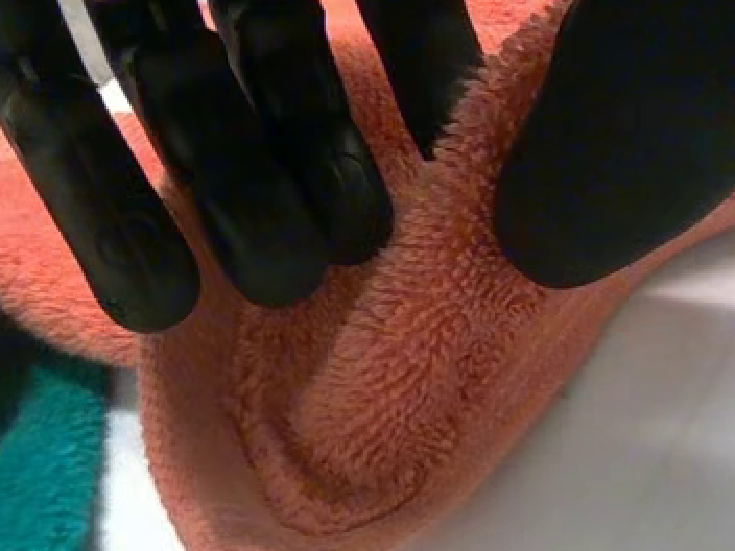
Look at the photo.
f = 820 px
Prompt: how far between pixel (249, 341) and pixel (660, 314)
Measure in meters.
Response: 0.064 m

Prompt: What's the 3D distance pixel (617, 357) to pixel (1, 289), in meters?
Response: 0.147 m

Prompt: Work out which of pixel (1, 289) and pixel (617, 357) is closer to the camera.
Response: pixel (617, 357)

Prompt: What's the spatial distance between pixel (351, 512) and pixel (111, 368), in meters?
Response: 0.116 m

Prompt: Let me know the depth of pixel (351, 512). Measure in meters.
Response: 0.119 m

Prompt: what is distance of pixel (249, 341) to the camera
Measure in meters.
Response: 0.133 m

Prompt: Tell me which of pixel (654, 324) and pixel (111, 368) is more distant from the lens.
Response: pixel (111, 368)

